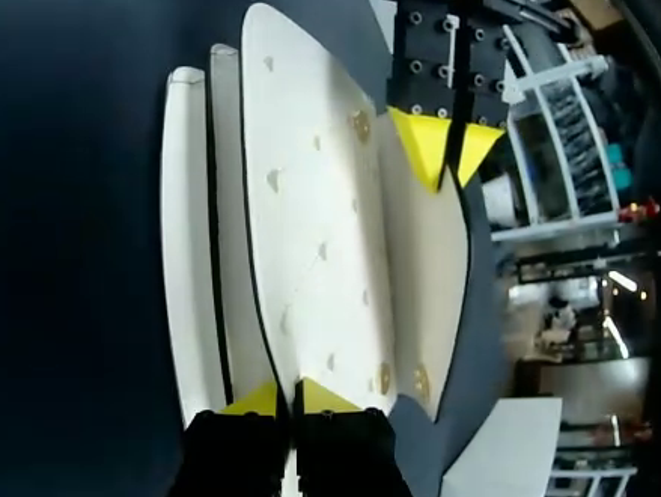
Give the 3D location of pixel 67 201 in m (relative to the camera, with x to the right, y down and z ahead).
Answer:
(-0.110, -0.022, 0.100)

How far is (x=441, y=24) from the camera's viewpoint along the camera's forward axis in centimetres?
10.6

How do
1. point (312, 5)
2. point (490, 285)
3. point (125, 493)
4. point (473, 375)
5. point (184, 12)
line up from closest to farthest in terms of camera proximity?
point (125, 493) → point (184, 12) → point (312, 5) → point (473, 375) → point (490, 285)

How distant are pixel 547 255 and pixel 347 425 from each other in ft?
8.73

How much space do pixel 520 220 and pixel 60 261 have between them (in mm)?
2658

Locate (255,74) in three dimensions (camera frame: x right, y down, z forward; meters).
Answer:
(-0.027, -0.068, 0.109)

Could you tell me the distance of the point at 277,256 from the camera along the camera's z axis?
110mm

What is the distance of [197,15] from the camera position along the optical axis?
0.16 meters

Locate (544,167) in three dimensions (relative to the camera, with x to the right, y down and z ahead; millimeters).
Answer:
(1942, -725, 2339)

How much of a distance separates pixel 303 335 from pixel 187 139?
0.363 feet

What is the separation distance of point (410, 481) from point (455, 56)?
1.191 ft

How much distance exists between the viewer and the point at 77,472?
0.258ft

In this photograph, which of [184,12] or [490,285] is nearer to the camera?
[184,12]

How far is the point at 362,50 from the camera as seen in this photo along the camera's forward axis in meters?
0.32

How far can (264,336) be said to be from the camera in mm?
100

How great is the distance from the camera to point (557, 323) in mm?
2893

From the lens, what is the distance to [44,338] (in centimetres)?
8.5

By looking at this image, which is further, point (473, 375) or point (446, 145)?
point (473, 375)

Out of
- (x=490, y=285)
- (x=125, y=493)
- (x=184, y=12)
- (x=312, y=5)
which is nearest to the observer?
(x=125, y=493)

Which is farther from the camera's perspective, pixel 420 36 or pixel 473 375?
pixel 473 375

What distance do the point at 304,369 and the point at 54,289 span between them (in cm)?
10.8

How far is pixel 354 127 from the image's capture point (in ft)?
0.58

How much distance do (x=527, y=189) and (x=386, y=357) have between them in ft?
8.38
